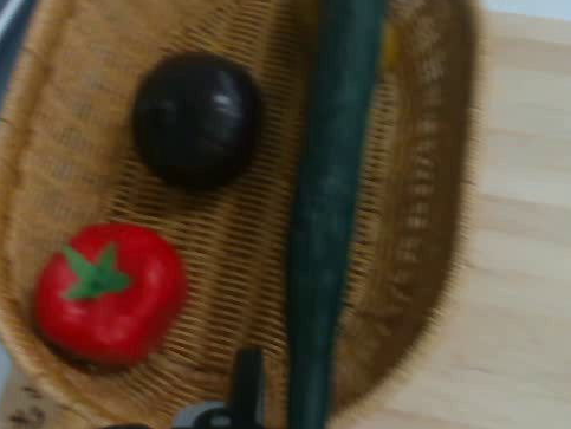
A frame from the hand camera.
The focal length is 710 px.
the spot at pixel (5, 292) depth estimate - 0.374 metres
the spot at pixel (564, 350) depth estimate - 0.413 metres
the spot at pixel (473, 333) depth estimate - 0.419 metres
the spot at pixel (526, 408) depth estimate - 0.402 metres
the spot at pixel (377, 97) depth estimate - 0.476 metres
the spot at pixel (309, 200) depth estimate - 0.357 metres
